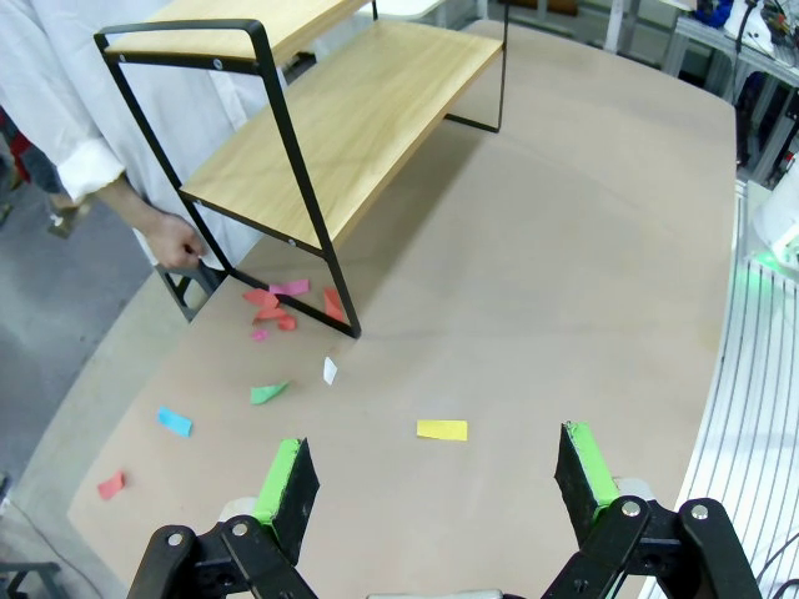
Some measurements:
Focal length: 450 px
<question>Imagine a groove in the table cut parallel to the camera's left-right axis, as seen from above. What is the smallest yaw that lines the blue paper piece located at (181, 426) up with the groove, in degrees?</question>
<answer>19</answer>
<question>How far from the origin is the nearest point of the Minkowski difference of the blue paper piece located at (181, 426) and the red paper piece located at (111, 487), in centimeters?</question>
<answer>8</answer>
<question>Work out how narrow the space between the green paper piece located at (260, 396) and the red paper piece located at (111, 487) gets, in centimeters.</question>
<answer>19</answer>
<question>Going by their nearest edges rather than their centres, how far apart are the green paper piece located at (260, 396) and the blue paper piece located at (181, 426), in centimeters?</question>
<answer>8</answer>
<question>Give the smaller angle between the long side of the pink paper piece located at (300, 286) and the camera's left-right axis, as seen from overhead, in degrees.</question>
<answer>10</answer>
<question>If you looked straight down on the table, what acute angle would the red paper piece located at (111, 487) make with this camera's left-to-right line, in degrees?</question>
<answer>33</answer>
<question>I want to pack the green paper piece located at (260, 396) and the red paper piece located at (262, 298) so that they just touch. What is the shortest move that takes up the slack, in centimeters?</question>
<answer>10</answer>
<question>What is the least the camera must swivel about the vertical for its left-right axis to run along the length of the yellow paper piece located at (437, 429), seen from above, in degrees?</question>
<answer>2</answer>
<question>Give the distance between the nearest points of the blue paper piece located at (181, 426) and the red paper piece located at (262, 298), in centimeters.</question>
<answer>16</answer>
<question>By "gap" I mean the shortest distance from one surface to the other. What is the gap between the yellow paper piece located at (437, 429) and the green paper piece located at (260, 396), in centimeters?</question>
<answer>15</answer>
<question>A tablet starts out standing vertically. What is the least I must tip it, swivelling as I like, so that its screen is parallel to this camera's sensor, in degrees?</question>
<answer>58</answer>
